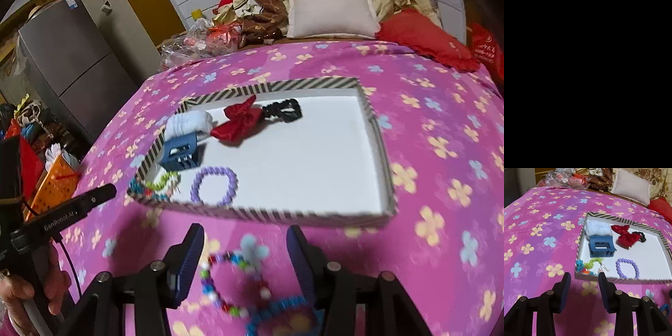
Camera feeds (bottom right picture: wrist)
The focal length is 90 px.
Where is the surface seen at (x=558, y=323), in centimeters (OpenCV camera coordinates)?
(-5.5, 14.0, 13.7)

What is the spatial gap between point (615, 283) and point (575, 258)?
114 millimetres

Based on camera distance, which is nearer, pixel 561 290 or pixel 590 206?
pixel 561 290

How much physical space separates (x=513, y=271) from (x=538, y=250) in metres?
0.093

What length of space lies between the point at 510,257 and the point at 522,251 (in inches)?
1.80

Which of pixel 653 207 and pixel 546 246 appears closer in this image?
pixel 546 246

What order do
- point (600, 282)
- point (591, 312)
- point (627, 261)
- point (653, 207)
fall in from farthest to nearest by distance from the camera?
point (653, 207) > point (627, 261) > point (591, 312) > point (600, 282)

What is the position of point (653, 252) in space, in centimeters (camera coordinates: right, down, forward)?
(23.5, 0.3, 27.7)

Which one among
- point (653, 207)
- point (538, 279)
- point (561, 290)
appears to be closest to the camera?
point (561, 290)

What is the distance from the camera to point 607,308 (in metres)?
0.069

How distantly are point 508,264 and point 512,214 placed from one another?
0.310m

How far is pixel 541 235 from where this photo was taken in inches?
10.45

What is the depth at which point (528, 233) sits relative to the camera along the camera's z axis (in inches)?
10.55

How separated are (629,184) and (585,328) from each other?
102.4 cm

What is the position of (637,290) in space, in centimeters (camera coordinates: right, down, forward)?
(12.2, 9.4, 19.5)

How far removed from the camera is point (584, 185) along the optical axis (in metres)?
0.660

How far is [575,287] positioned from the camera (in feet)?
0.619

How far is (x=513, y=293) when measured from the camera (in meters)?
0.152

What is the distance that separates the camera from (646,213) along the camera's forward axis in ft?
1.360

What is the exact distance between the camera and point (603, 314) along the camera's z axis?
158 mm

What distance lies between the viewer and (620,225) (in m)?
0.328

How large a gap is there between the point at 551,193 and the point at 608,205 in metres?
0.373
